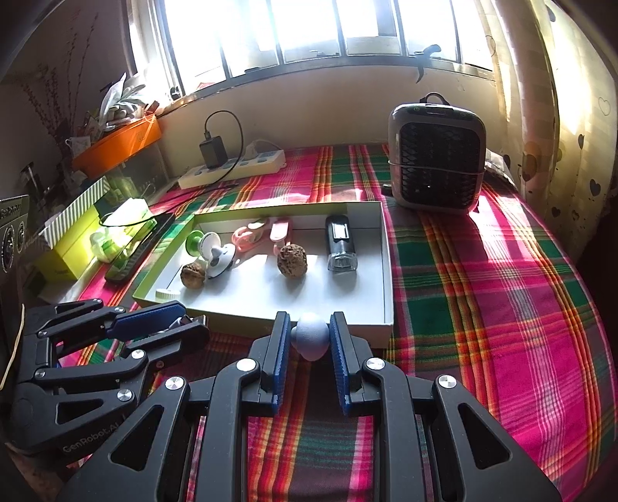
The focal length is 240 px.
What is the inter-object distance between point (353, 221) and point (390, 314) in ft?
0.453

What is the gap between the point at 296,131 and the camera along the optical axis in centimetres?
50.4

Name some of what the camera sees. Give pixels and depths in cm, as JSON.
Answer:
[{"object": "grey heater", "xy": [437, 162], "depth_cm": 21.6}]

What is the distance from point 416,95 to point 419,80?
0.039 meters

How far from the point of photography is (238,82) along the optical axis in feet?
1.410

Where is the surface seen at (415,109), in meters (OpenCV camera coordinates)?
(0.115, -0.158, 0.196)

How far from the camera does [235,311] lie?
0.208 meters

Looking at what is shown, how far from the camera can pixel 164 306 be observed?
0.134 meters

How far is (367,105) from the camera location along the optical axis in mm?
436

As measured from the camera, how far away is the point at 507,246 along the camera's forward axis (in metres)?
0.203

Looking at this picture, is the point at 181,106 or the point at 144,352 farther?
the point at 181,106

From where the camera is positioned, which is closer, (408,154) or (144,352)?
(144,352)

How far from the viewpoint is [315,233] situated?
0.268m

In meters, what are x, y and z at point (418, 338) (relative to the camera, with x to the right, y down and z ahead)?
(0.084, 0.060, 0.159)

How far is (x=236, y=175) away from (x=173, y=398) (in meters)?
0.459

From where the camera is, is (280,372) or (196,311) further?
(196,311)

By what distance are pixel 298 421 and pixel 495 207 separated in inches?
14.06

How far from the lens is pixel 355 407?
65mm
